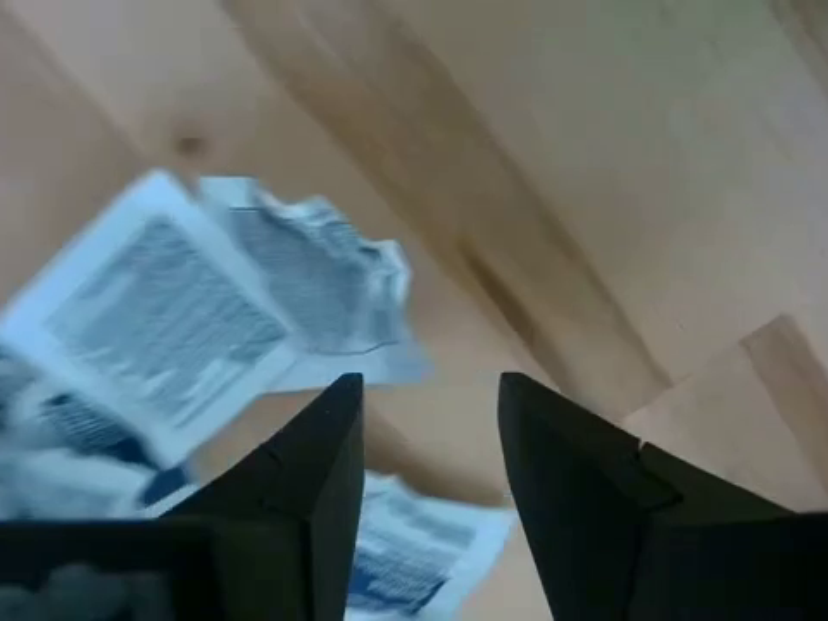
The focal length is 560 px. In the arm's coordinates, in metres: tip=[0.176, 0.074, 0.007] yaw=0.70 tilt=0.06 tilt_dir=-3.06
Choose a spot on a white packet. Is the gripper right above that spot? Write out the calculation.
White packet: at (430, 544)
Spot straight below the gripper: (442, 355)
Gap right in the image ≈ -0.002 m
Gap up in the image ≈ -0.048 m
Image right, in the arm's axes = (cos(yaw), sin(yaw)) = (cos(0.70), sin(0.70)) = (0.765, 0.644)
Image up, in the arm's axes = (-sin(yaw), cos(yaw)) = (-0.644, 0.765)
Move = gap right × image right + gap up × image up = -0.002 × (0.765, 0.644) + (-0.048) × (-0.644, 0.765) = (0.029, -0.038) m
New position = tip + move = (0.176, 0.074) + (0.029, -0.038) = (0.205, 0.036) m
Distance to move = √(0.029² + (-0.038)²) = 0.048 m
Lined up (within 0.02 m)? 0.048 ≥ 0.02, so no
